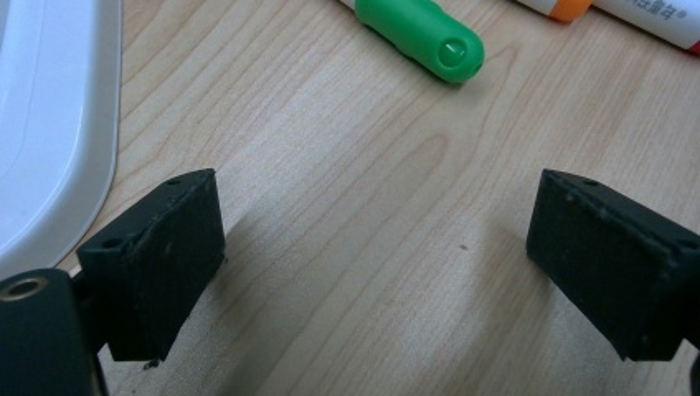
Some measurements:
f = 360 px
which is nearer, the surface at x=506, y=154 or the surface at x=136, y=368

the surface at x=136, y=368

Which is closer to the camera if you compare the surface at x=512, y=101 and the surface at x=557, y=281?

the surface at x=557, y=281

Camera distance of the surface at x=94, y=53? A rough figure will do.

0.12 m

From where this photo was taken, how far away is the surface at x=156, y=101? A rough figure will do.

0.12 m

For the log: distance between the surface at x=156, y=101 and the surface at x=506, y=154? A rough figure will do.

0.11 m

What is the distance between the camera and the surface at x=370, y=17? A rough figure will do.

0.12 m

